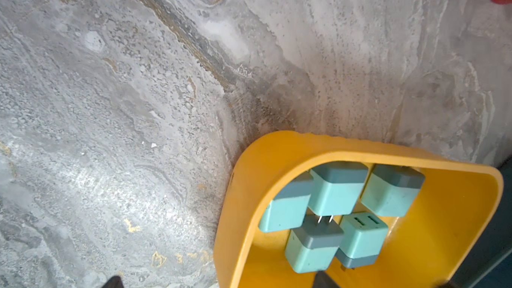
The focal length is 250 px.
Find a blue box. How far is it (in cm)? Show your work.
Position in the image: (316, 239)
Edge pixels: (290, 234), (334, 256)
Apparent size = √((334 - 290)² + (256 - 234)²) = 49 px
Physical size ≈ 4.5 cm
Depth = focal length × physical size / apparent size = 250 × 4.5 / 49 = 23.0 cm
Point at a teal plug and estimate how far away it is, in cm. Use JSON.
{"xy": [394, 186], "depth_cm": 22.7}
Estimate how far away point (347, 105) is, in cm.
21.5
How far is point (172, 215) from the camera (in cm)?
20.6
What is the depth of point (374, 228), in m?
0.25
